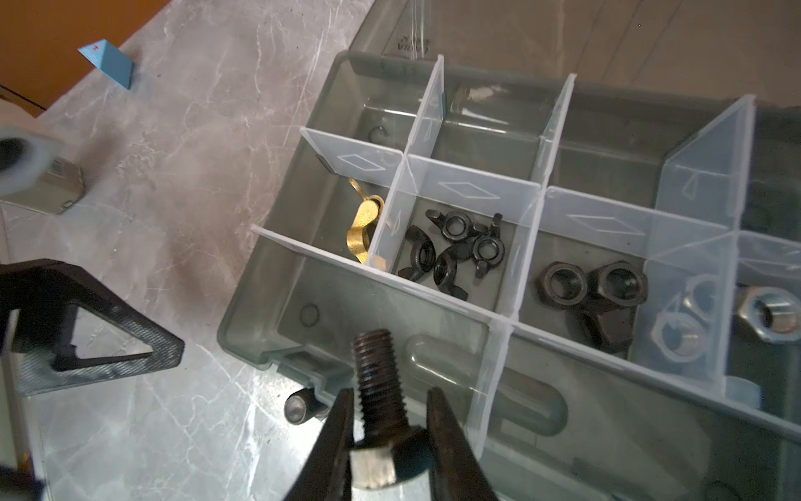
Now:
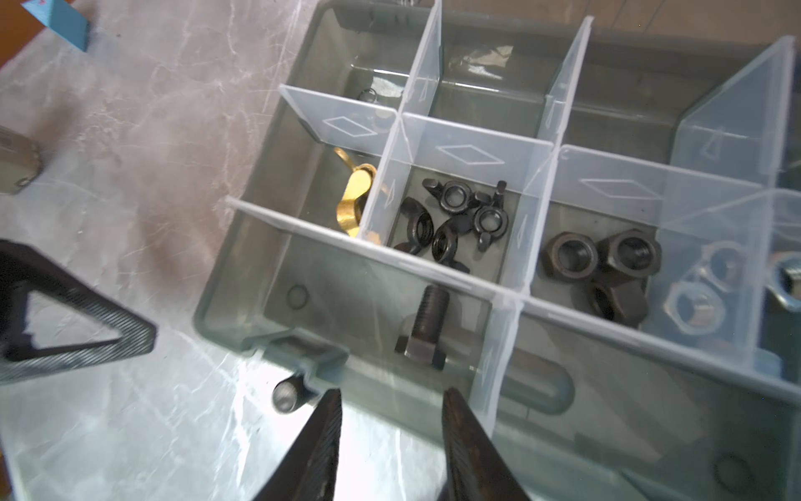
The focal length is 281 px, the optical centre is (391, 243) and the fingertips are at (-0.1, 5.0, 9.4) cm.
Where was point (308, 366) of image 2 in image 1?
[317, 380]
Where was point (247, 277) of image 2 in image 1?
[264, 295]
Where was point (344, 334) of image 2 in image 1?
[351, 351]
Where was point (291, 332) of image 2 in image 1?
[303, 348]
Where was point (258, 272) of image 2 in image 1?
[274, 291]
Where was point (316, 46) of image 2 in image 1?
[333, 91]
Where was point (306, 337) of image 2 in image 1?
[316, 353]
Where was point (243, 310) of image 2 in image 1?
[259, 326]
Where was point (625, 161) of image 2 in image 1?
[604, 202]
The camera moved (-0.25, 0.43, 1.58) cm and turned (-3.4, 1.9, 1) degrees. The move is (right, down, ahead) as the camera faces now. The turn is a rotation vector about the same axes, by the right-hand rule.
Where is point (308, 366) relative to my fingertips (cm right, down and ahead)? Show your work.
In image 1: (317, 380)
Lens distortion: small
With the camera's turn undone = (317, 380) rotated by (3.4, -1.9, -1) degrees = (311, 362)
Parallax in y = 362 - 366 = -4 px, too small to triangulate
Depth by eye ≈ 13.5 cm
Right of the camera ≈ -4.0 cm
Down from the camera ≈ 5.5 cm
Offset = (right, down, depth) - fingertips = (-4.0, 5.5, 13.5) - (-0.1, 5.0, 9.4) = (-3.9, 0.5, 4.1) cm
Between the fingers? no
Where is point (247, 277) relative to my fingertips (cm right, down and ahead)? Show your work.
In image 1: (264, 295)
Lens distortion: small
With the camera's turn undone = (264, 295) rotated by (3.4, -1.9, -1) degrees = (255, 281)
Parallax in x = 255 - 247 = 8 px, too small to triangulate
Depth by eye ≈ 17.1 cm
Right of the camera ≈ -8.8 cm
Down from the camera ≈ 1.9 cm
Offset = (right, down, depth) - fingertips = (-8.8, 1.9, 17.1) - (-0.1, 5.0, 9.4) = (-8.7, -3.1, 7.7) cm
Between the fingers? no
